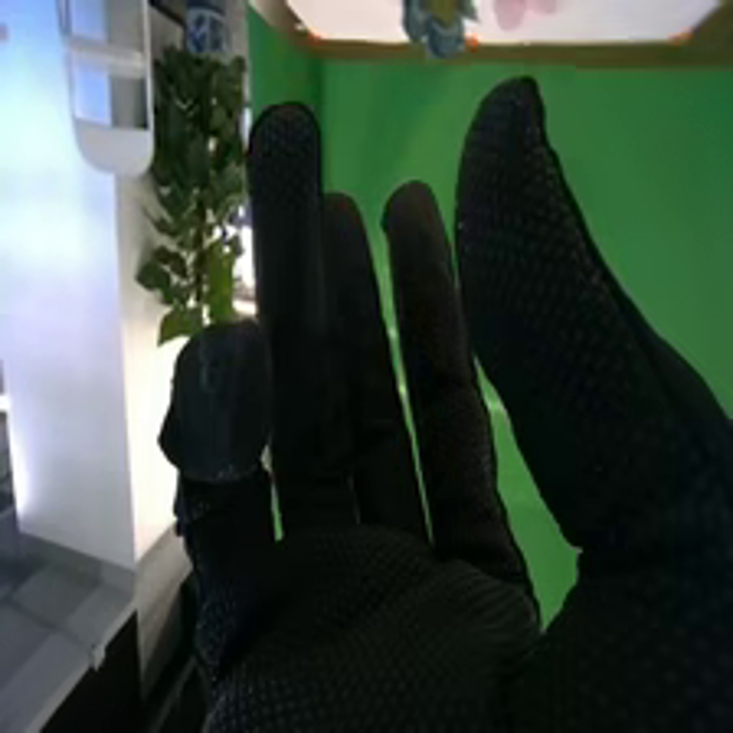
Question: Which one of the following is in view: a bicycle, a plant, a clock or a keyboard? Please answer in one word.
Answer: Plant

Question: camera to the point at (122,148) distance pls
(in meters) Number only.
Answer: 2.17

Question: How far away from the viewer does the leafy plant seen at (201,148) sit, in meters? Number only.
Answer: 2.47

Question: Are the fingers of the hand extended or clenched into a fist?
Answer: The fingers of the hand are extended.

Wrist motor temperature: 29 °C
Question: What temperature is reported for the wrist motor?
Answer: The wrist motor temperature is reported as 29 °C.

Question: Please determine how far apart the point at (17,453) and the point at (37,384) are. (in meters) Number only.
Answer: 0.39

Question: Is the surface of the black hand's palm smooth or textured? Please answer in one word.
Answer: Textured

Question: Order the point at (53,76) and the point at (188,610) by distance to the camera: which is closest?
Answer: point at (53,76)

